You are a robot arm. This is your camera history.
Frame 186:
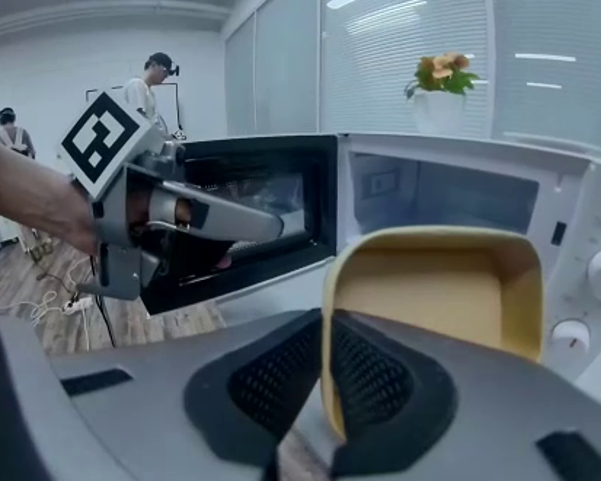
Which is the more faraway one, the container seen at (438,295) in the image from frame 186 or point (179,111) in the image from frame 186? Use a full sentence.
Measured from the camera, the farther of the container seen at (438,295) in the image from frame 186 and point (179,111) in the image from frame 186 is point (179,111) in the image from frame 186.
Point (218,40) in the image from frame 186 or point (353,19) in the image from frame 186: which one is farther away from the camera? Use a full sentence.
For point (218,40) in the image from frame 186 versus point (353,19) in the image from frame 186, the deeper object is point (218,40) in the image from frame 186.
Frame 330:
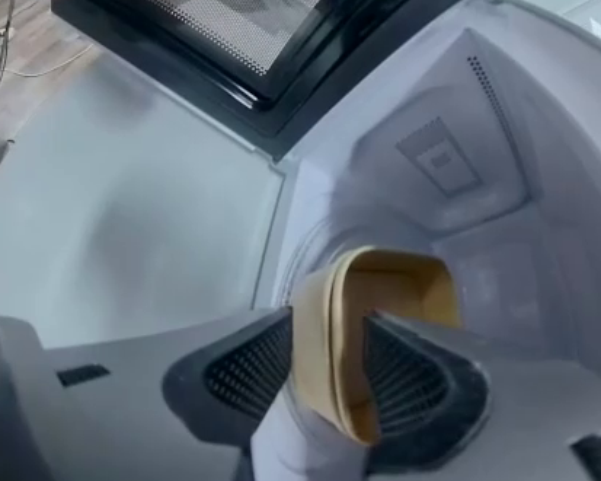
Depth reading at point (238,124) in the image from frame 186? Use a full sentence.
Looking through the camera, point (238,124) in the image from frame 186 is about 2.5 metres away.
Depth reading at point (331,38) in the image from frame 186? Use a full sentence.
The depth of point (331,38) in the image from frame 186 is 1.0 metres.
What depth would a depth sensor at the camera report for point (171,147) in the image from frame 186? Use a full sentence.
From where the picture was taken, point (171,147) in the image from frame 186 is about 0.2 metres away.
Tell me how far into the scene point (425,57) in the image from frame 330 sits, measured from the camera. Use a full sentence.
The distance from the camera to point (425,57) in the image from frame 330 comes out to 0.1 metres.
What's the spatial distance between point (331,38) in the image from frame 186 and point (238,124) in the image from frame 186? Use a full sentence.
A string stretched from point (331,38) in the image from frame 186 to point (238,124) in the image from frame 186 would measure 1.7 metres.
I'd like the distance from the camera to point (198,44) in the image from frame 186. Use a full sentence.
The z-distance from the camera to point (198,44) in the image from frame 186 is 2.2 metres.
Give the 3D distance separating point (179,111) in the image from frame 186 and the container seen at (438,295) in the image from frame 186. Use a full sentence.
distance from point (179,111) in the image from frame 186 to the container seen at (438,295) in the image from frame 186 is roughly 3.4 metres
